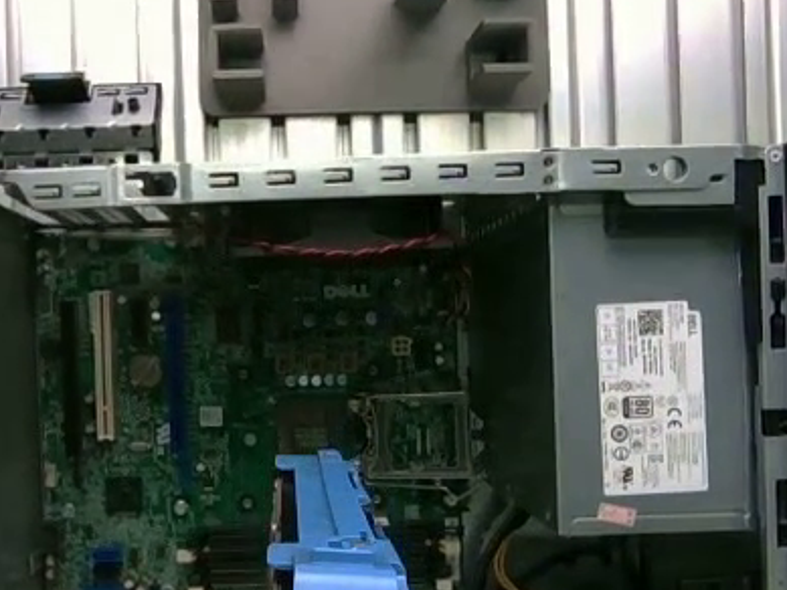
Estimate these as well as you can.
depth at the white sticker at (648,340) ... 321 mm
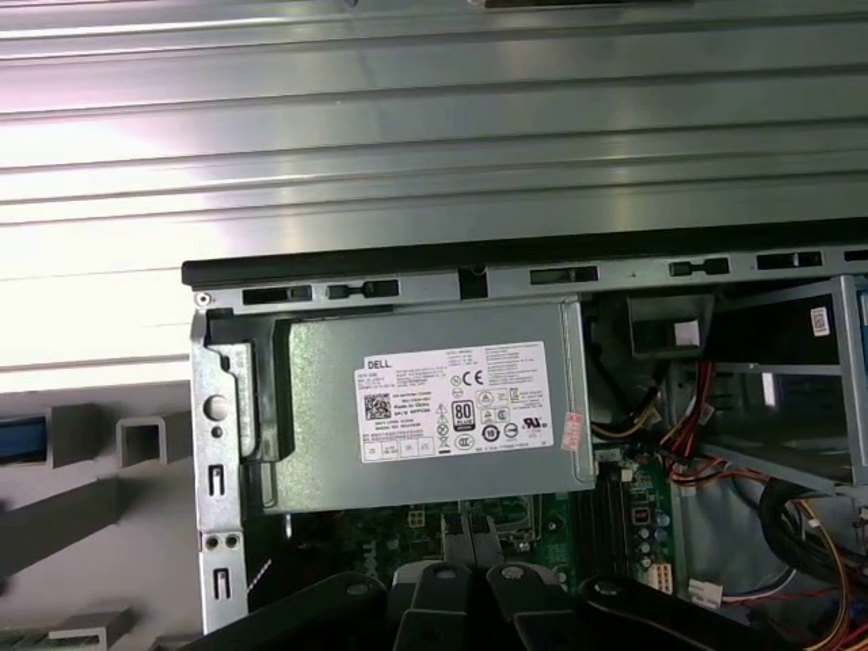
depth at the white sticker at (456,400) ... 216 mm
